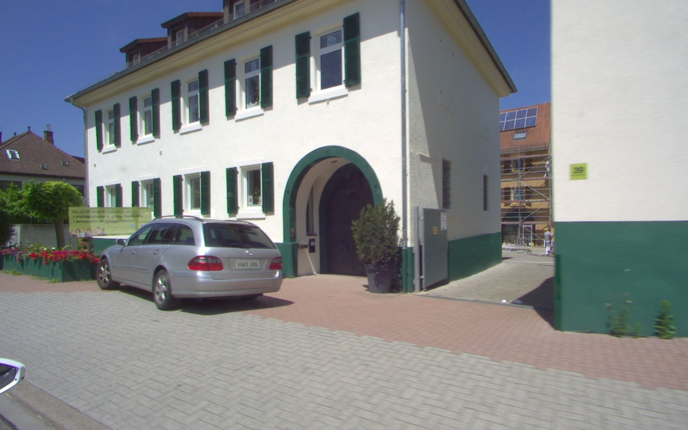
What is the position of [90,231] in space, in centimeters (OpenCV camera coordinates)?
(-719, 45, 1046)

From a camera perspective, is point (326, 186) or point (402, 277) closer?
point (402, 277)

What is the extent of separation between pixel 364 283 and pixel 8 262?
10.5m

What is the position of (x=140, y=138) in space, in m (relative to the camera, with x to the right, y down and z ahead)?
(-9.06, -3.27, 16.43)

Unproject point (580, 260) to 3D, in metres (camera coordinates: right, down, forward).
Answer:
(3.16, 0.59, 4.83)

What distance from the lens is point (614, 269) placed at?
4.64 m

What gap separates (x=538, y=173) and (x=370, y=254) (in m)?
31.7

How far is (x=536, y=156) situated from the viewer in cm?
3379

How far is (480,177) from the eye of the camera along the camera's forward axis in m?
15.0

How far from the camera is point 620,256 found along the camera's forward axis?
460 cm

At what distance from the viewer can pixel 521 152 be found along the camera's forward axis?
35.1 m

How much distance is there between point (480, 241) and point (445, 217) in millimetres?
4778

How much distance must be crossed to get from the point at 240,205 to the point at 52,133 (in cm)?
3858

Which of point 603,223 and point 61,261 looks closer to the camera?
point 603,223

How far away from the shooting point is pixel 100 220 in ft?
34.7

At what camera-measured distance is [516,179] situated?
3466cm

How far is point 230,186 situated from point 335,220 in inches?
152

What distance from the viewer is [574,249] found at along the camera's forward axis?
4.89 m

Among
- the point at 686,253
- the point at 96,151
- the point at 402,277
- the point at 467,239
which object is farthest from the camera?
the point at 96,151

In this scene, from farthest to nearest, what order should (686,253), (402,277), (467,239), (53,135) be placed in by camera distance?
(53,135) → (467,239) → (402,277) → (686,253)

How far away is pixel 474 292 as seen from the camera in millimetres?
9817

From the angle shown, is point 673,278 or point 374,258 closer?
point 673,278

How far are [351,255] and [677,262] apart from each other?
29.4 feet
